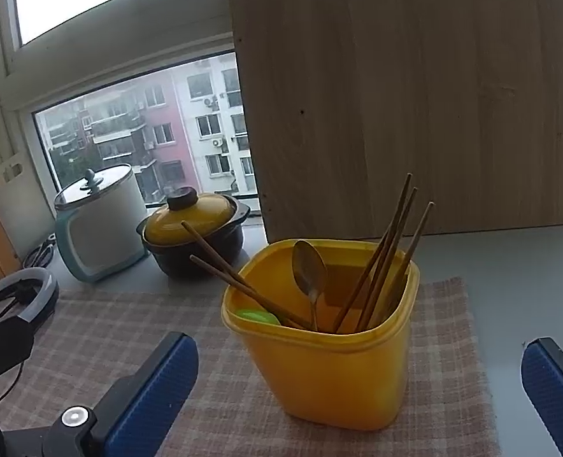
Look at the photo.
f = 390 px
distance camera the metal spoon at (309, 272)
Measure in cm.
approximately 34.4cm
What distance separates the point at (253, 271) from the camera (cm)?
approximately 34.8cm
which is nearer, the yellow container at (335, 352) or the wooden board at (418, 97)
the yellow container
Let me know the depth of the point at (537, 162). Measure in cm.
approximately 48.6cm
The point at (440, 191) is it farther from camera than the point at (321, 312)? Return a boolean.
true
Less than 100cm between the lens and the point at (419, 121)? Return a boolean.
true
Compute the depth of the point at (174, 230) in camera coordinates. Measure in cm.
approximately 57.5cm
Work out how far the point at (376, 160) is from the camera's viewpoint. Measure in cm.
approximately 55.4cm
